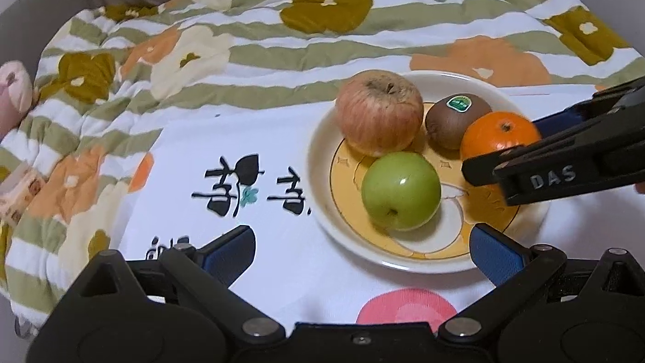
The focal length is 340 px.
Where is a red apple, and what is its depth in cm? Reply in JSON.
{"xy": [379, 112], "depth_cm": 24.8}
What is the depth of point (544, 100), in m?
0.33
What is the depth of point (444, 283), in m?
0.22
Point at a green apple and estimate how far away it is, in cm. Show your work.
Position in the image: (401, 190)
Edges: (361, 198), (441, 186)
Apparent span = √((441 - 361)² + (198 - 186)²) = 81 px
Physical span ≈ 5.4 cm
Distance from the camera = focal length · physical span / apparent span = 340 · 5.4 / 81 = 22.7 cm
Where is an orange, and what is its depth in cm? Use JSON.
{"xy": [499, 135], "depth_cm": 20.5}
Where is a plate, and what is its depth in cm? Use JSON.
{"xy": [322, 149], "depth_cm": 28.6}
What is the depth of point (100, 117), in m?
0.70
